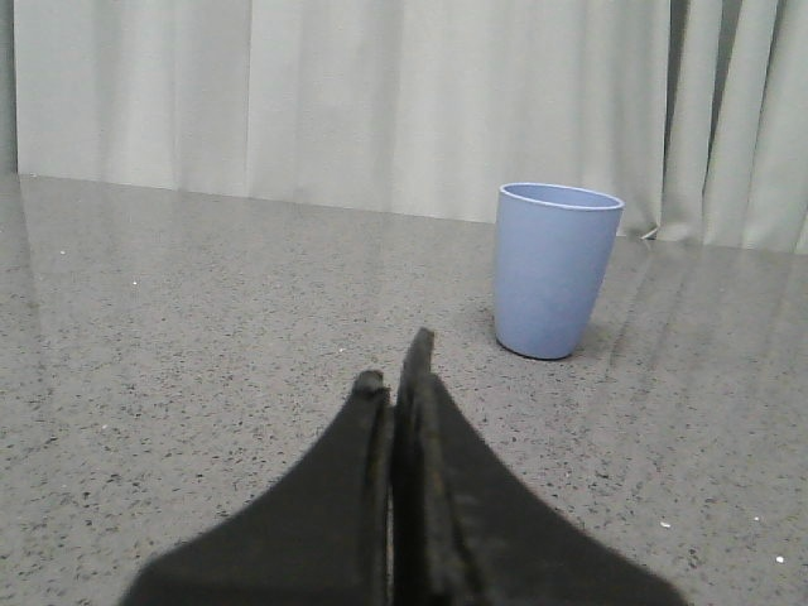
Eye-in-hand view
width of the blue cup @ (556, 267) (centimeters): 7
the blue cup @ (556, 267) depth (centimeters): 38
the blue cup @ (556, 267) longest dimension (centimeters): 12
